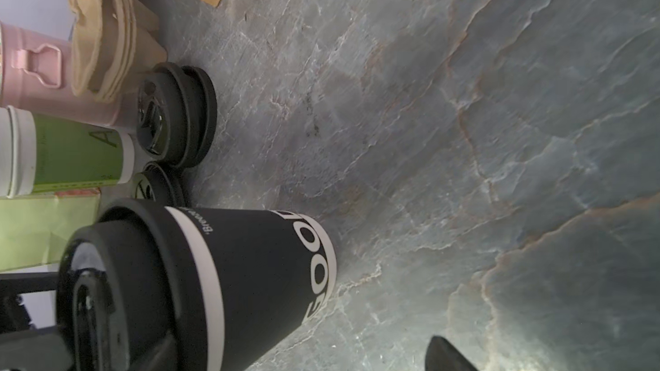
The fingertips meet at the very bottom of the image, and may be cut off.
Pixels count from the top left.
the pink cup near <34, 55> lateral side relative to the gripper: Left.
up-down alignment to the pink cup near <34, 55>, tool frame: 0.054 m up.
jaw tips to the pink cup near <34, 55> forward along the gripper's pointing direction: 0.297 m.
